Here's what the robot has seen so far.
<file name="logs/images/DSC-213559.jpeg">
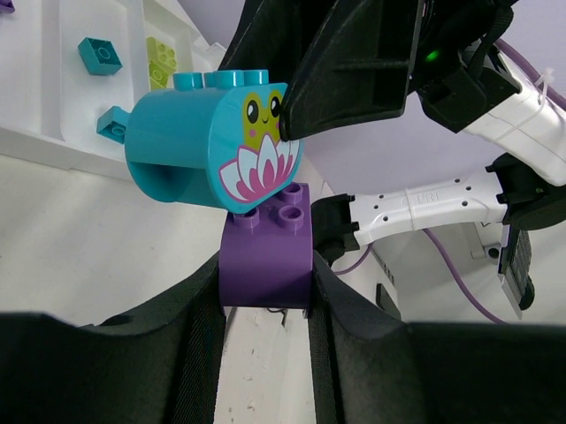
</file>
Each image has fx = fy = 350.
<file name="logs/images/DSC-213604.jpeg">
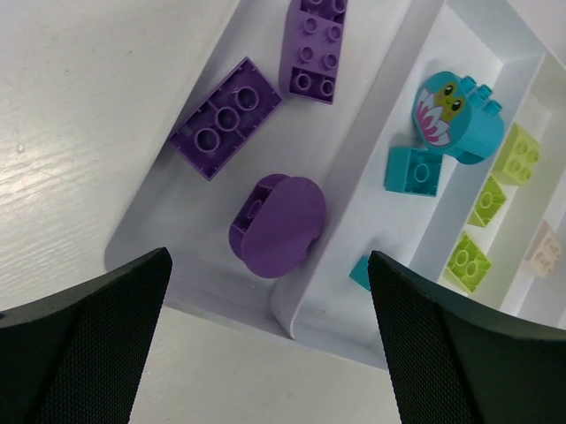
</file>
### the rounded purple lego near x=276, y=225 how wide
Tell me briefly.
The rounded purple lego near x=276, y=225: about 1.8 inches.

